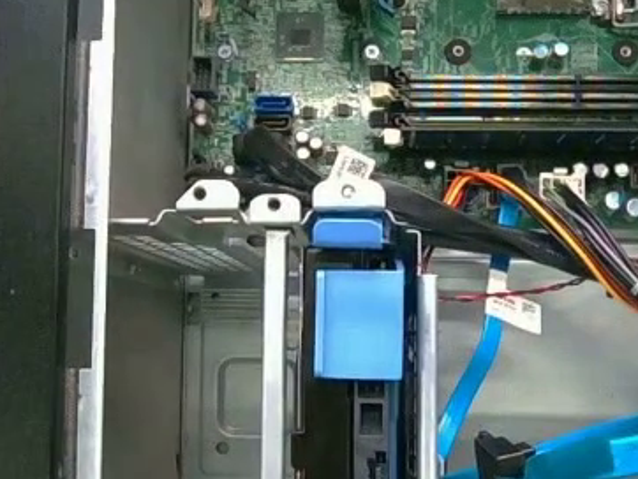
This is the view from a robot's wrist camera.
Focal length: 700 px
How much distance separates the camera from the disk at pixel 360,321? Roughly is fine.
About 17 centimetres from the camera.
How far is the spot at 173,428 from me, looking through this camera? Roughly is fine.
The camera is 30 centimetres from the spot at 173,428.
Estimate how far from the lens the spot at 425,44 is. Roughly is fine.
Somewhere near 32 centimetres.
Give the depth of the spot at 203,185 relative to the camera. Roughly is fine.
Close to 17 centimetres.
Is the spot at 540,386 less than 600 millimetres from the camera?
yes
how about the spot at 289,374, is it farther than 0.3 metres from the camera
no
